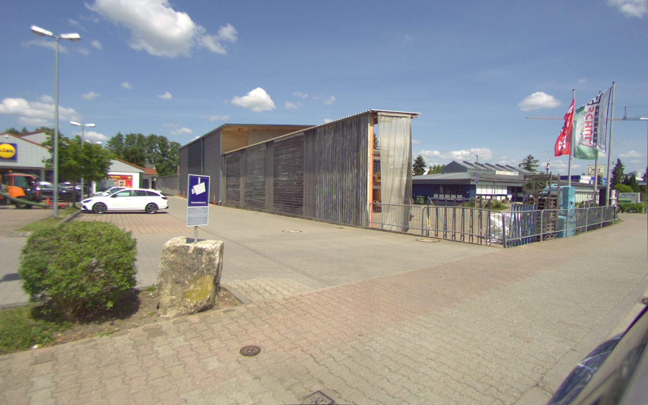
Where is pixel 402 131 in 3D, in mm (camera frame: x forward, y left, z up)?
(15004, -3722, 2888)

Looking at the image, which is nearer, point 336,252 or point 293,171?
point 336,252

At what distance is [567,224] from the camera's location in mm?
13828

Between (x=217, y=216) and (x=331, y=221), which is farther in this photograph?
(x=217, y=216)

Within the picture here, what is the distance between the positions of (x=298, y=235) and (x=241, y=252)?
3771mm

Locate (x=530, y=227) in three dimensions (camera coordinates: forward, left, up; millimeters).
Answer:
(12546, -7892, -1027)

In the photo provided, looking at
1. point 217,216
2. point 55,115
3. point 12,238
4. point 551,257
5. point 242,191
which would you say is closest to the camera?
point 551,257

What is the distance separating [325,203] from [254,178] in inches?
400

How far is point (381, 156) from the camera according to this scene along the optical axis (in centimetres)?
1421

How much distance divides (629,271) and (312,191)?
13685mm

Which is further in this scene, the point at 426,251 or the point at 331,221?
the point at 331,221

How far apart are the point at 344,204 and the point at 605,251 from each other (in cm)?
963

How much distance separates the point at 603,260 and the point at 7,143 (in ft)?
189

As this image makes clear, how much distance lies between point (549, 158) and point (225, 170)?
33154 mm

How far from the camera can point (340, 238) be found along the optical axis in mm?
10744

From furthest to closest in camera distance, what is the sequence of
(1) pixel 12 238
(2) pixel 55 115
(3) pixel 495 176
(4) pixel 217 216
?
(3) pixel 495 176, (4) pixel 217 216, (2) pixel 55 115, (1) pixel 12 238

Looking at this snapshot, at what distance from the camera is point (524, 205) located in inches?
490

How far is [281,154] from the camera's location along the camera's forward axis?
2174 cm

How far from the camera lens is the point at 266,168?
24.0m

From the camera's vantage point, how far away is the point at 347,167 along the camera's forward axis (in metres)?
15.8

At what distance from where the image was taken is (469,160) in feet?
197

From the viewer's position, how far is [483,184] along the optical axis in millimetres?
46944

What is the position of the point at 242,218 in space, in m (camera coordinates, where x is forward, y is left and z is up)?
(18.65, 4.29, -1.05)
